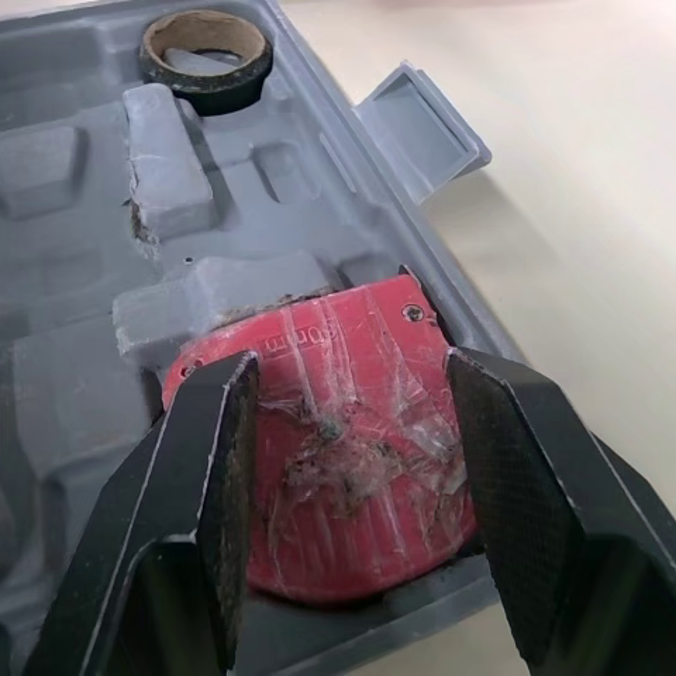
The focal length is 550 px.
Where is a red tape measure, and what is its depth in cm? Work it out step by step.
Pixel: (327, 457)
Endpoints: (281, 308), (388, 588)
Span in pixels = sqrt((388 - 281)**2 + (588 - 308)**2) = 300 px
Physical span ~ 5.6 cm
Distance from the camera = focal length * physical span / span in pixels = 550 * 5.6 / 300 = 10.3 cm
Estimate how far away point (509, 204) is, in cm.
16.3
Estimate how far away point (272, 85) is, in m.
0.172
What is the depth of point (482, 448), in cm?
9.3
